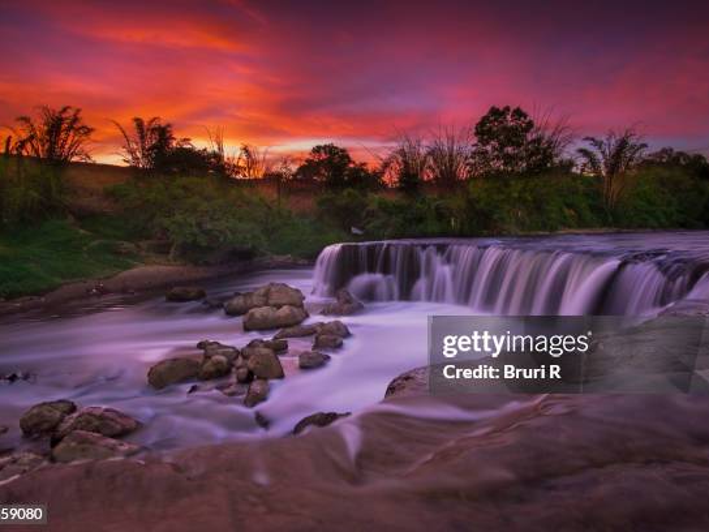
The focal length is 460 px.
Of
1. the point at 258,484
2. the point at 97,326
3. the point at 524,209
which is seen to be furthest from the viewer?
the point at 524,209

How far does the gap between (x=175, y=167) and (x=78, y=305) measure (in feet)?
47.5

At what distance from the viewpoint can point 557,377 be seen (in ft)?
11.9

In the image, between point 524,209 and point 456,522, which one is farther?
point 524,209

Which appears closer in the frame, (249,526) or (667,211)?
(249,526)

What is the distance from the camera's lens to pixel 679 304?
5582 mm

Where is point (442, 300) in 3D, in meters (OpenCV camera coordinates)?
(2.76, 1.08, 14.49)

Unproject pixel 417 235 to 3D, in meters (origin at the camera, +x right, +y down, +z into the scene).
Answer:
(3.37, -1.64, 24.63)

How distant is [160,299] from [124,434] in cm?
997

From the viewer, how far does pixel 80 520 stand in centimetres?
234

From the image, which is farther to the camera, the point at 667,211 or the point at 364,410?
the point at 667,211

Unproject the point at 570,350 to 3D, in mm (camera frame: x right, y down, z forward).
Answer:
(1996, 777, 4272)

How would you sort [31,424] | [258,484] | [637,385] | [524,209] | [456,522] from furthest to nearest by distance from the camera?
[524,209] → [31,424] → [637,385] → [258,484] → [456,522]

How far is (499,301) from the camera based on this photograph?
12.1 metres

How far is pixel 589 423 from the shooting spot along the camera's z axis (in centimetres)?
272

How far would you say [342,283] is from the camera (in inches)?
660

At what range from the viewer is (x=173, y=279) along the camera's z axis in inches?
693

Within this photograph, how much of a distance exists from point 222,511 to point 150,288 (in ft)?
50.7

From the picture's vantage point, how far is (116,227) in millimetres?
21392

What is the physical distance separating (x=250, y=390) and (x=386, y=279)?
1017 centimetres

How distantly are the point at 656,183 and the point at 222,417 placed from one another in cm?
3189

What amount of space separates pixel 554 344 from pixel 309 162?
98.9ft

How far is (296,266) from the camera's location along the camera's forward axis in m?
22.2
